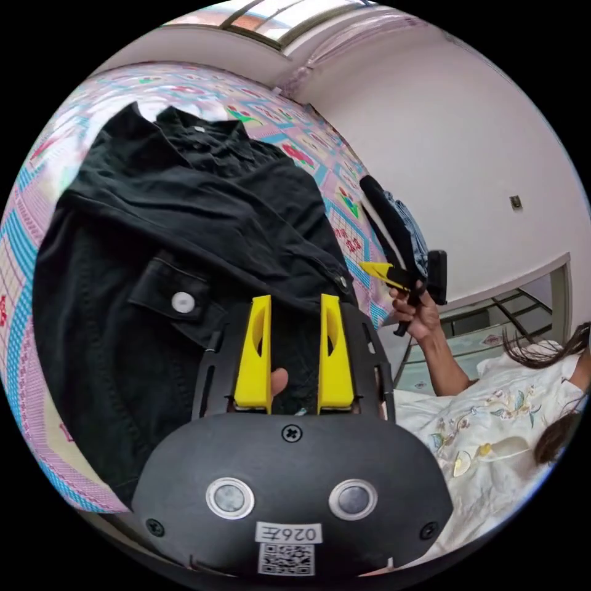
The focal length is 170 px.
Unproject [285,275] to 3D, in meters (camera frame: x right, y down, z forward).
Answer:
(-0.017, -0.035, 0.232)

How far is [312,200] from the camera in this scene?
34.6cm

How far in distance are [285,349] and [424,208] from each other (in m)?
1.35

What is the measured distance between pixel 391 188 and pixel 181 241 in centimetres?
145.6

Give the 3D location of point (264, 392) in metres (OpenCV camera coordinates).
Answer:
(-0.014, 0.037, 0.065)

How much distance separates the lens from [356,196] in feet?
2.27

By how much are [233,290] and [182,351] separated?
8.1cm

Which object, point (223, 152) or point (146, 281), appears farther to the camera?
point (223, 152)

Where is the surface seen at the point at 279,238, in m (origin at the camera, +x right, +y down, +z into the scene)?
(-0.027, -0.092, 0.243)

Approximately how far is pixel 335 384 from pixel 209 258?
151 millimetres

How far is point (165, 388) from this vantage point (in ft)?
0.41

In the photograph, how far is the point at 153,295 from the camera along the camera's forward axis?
11.3 cm

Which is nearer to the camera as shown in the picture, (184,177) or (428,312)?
(184,177)

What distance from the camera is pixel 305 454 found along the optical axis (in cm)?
4.1

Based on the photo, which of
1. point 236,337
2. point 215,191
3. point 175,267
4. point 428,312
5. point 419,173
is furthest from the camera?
point 419,173

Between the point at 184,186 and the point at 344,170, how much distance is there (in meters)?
0.93

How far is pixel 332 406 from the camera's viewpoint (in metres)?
0.06

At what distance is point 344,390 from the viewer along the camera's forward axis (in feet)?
0.22

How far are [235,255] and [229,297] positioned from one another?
4.6 cm

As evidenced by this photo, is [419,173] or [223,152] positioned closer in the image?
[223,152]

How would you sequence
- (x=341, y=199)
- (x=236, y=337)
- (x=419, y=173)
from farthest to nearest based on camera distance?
(x=419, y=173)
(x=341, y=199)
(x=236, y=337)

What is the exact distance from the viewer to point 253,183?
255 millimetres

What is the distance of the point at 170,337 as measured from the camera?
136 millimetres
